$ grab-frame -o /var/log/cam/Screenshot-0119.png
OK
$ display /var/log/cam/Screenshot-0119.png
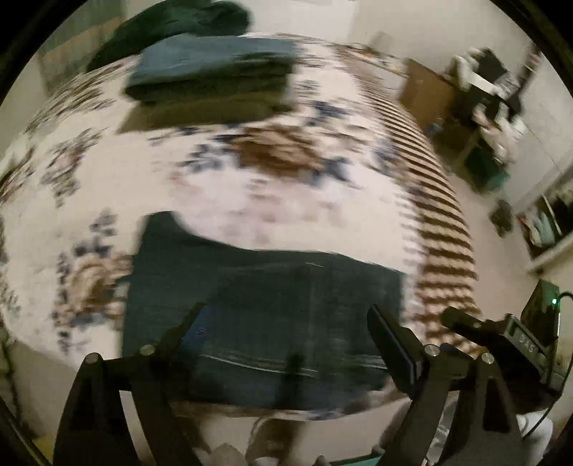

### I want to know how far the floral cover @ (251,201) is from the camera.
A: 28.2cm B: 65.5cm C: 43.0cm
A

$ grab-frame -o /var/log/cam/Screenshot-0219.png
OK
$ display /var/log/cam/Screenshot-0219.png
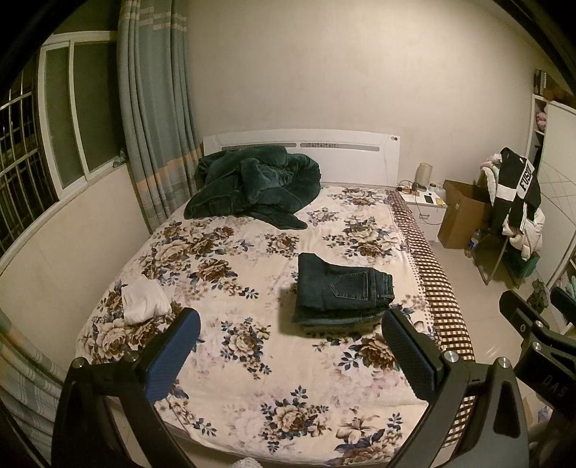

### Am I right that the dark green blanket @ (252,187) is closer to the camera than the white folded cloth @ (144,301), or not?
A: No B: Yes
A

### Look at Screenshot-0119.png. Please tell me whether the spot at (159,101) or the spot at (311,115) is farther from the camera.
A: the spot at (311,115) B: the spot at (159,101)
A

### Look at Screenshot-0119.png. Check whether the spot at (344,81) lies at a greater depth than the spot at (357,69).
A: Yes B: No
B

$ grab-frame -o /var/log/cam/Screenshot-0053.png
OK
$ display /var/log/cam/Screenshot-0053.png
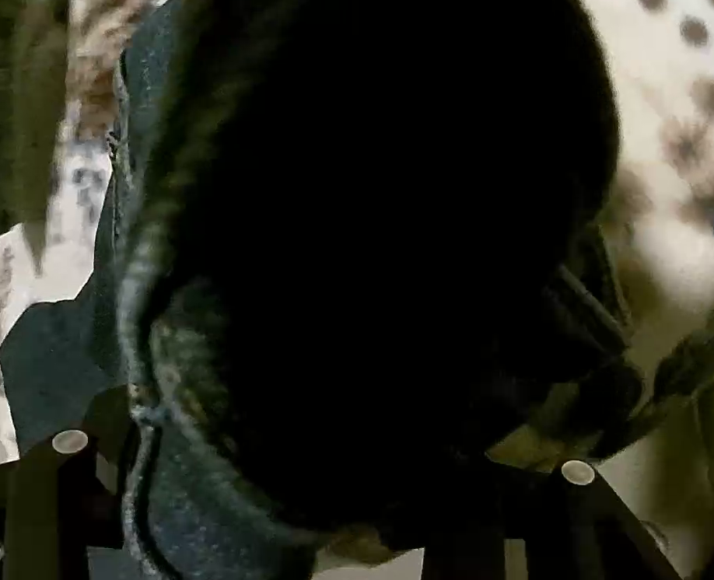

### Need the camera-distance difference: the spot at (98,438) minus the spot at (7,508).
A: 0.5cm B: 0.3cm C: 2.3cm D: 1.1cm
C

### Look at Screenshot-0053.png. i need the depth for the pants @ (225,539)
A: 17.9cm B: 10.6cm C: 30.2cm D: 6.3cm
D

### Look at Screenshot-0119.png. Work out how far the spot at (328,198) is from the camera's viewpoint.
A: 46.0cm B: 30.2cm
B

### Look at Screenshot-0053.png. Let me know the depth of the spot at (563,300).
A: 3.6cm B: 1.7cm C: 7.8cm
C

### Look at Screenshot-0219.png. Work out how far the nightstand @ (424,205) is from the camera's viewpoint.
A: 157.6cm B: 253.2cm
A

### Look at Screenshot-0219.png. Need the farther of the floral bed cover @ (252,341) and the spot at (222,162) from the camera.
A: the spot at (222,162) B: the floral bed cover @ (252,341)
A

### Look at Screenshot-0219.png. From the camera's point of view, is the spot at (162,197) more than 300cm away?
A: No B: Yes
A

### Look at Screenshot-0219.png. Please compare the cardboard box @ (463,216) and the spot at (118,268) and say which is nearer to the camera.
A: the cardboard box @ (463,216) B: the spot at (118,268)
B

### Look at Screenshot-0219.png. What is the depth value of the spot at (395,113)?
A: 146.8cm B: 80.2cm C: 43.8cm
A

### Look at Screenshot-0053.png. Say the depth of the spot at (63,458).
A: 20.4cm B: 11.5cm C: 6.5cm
C

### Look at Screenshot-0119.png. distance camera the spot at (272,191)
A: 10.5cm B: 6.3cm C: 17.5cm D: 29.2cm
D

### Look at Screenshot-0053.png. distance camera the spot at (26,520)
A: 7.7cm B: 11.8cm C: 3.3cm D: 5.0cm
D

